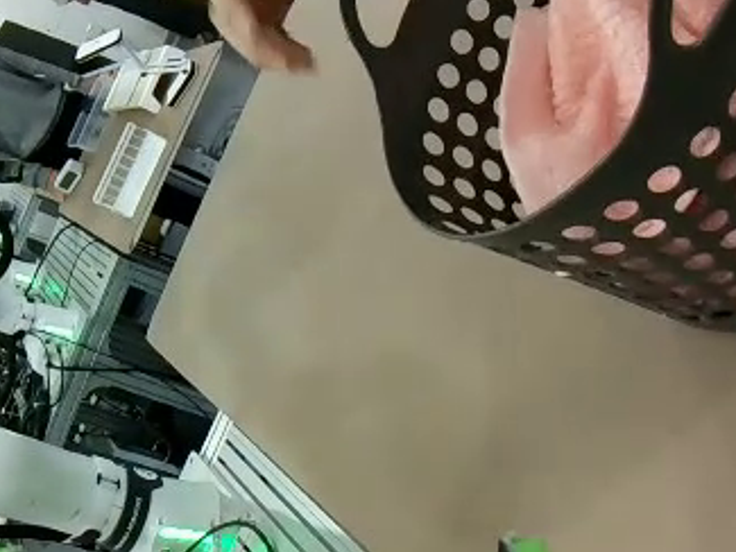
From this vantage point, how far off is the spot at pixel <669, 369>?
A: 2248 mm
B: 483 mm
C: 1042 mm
B: 483 mm
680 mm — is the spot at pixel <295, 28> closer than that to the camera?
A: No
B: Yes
A: No
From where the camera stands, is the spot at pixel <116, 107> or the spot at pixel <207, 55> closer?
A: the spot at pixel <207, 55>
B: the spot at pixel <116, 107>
A: the spot at pixel <207, 55>
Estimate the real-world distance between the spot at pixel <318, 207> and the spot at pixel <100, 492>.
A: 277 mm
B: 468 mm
B: 468 mm
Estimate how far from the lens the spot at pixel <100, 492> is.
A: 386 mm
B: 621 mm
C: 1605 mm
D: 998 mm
D: 998 mm
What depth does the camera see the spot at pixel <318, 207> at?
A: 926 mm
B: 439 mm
A: 926 mm
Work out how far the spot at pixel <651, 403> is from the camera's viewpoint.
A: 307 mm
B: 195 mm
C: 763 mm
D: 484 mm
D: 484 mm
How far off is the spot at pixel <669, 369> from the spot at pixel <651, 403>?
24 mm
